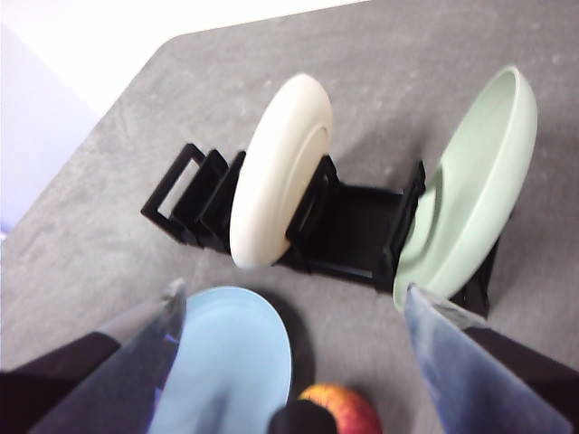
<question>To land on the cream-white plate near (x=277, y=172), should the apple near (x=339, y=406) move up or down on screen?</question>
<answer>up</answer>
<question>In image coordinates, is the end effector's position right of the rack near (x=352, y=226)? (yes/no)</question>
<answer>no</answer>
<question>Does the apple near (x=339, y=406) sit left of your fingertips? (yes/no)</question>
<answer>no</answer>
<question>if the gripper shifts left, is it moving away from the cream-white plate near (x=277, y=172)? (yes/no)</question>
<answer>no</answer>
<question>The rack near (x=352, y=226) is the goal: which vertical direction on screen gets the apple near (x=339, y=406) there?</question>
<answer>up</answer>
